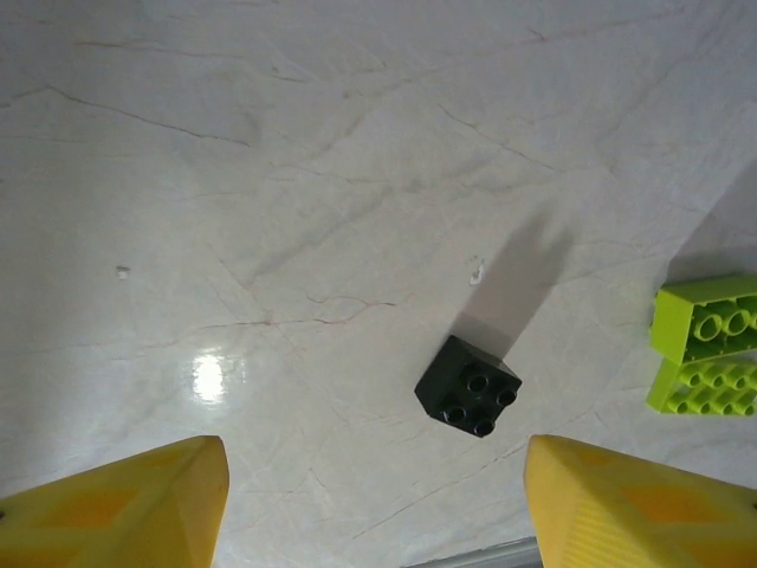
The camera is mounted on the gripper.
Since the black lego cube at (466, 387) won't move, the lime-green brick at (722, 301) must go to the left in the image to meet it.
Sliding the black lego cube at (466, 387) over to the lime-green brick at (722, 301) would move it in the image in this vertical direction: up.
